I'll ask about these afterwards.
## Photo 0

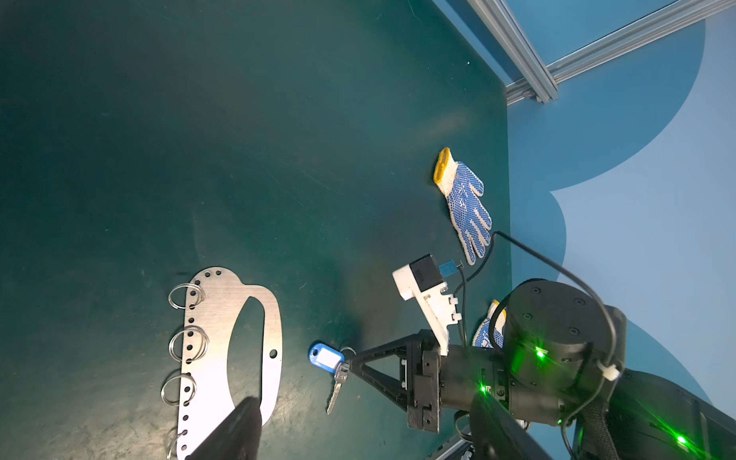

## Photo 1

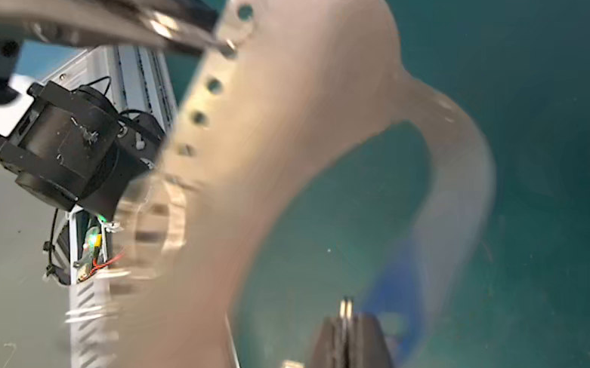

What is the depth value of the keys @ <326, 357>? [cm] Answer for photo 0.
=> Around 28.2 cm.
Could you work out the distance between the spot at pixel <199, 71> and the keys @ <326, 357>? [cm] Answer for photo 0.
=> Somewhere around 27.8 cm.
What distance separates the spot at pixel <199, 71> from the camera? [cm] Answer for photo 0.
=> Looks like 23.8 cm.
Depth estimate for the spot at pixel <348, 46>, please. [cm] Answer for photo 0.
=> The camera is 35.9 cm from the spot at pixel <348, 46>.
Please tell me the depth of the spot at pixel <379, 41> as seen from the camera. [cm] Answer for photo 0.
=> 40.1 cm or so.
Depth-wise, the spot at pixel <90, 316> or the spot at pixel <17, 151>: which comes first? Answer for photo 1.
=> The spot at pixel <17, 151>, it seems.
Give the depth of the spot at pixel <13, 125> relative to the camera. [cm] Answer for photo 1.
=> Estimated at 44.1 cm.
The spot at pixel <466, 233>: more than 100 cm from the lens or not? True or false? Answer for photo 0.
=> false
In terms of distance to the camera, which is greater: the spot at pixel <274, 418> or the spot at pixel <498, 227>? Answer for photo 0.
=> The farther one is the spot at pixel <498, 227>.
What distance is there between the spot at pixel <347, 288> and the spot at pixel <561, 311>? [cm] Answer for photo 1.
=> It comes to 14.8 cm.
